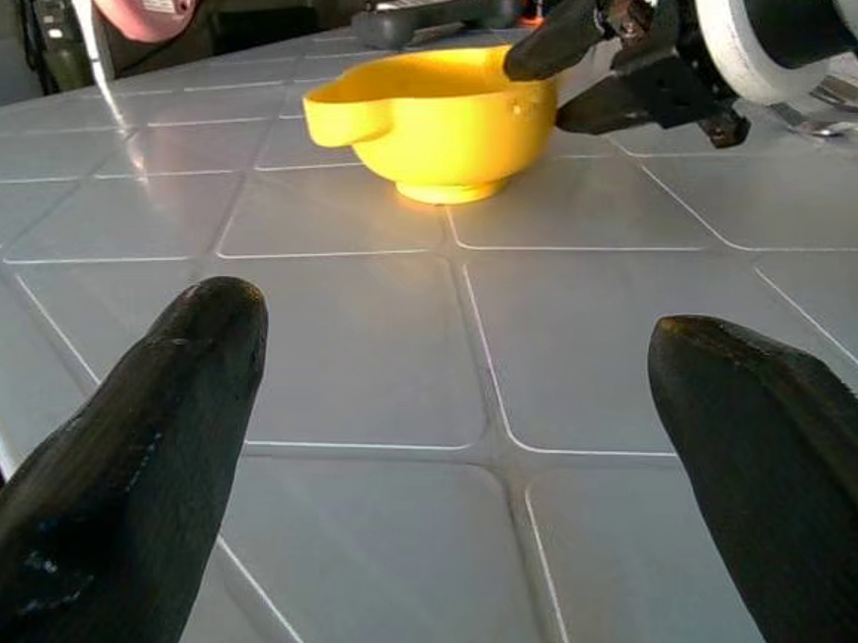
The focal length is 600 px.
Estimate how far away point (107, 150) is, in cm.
42.0
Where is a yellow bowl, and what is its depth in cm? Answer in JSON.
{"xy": [435, 121], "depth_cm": 26.1}
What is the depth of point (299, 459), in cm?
15.8
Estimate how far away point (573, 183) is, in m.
0.30
